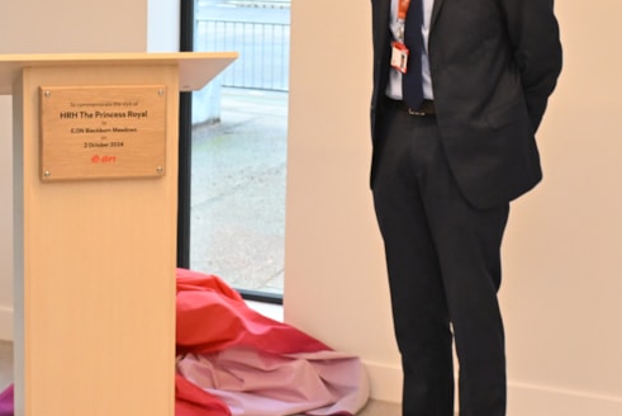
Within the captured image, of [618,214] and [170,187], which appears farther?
[618,214]

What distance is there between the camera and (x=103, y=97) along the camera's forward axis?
137 inches

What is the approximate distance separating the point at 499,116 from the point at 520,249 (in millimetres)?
1209

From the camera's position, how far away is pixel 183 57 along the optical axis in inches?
137

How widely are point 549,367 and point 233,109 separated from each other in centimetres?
168

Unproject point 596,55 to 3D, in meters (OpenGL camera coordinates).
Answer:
(0.95, 0.51, -4.33)

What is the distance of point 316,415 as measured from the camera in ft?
14.8

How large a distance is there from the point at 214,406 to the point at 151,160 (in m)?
1.20

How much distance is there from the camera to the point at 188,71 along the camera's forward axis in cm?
362

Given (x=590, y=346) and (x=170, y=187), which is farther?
(x=590, y=346)

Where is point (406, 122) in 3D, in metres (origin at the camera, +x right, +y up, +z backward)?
(0.26, 0.24, -3.55)

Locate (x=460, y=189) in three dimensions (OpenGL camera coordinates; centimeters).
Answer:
(40, 5, -346)

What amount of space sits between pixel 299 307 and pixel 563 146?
1.16 meters

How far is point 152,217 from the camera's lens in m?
3.62

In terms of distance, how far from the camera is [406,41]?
3503 millimetres

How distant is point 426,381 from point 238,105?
74.9 inches

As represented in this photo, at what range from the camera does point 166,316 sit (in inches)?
145

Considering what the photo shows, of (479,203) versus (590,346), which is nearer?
(479,203)

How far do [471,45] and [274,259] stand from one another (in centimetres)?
215

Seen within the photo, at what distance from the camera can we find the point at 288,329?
476 centimetres

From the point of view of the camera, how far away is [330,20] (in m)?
4.61
